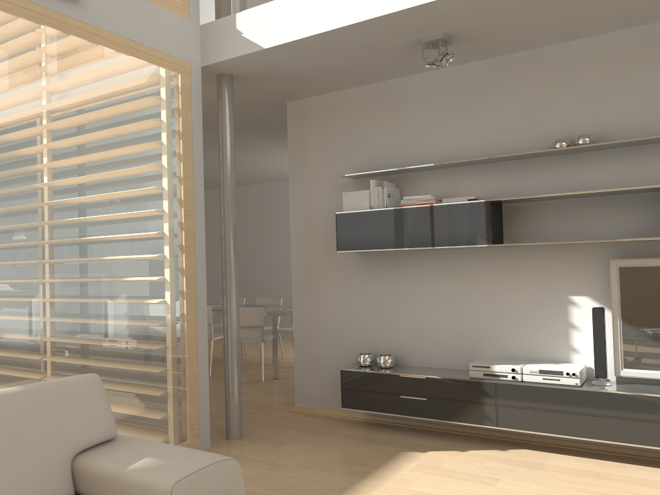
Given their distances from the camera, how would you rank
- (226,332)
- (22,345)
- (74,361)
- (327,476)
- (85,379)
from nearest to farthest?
(85,379) → (22,345) → (74,361) → (327,476) → (226,332)

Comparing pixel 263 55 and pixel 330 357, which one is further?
pixel 330 357

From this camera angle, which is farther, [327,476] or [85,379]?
[327,476]

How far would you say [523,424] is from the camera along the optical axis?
3665 mm

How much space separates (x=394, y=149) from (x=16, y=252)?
108 inches

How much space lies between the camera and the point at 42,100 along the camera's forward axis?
306 cm

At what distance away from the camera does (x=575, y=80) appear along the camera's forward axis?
3792 millimetres

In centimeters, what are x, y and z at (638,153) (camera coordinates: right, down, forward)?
(194, -59, 359)

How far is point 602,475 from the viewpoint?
330cm

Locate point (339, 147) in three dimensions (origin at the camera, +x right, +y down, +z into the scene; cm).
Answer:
(8, -83, 475)

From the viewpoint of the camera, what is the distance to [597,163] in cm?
372

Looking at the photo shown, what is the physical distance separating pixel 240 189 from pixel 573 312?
7.39 m

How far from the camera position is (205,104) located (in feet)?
16.5

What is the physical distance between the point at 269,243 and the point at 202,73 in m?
5.84

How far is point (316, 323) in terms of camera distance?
486 centimetres

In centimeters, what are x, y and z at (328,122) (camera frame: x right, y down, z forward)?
(-1, -105, 481)

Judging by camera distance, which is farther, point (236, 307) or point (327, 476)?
point (236, 307)

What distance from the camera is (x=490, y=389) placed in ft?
12.4

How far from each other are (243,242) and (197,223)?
247 inches

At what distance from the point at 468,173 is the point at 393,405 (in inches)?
69.7

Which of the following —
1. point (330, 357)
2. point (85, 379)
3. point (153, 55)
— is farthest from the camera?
point (330, 357)

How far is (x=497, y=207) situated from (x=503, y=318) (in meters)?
0.78

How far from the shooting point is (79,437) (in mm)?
2180
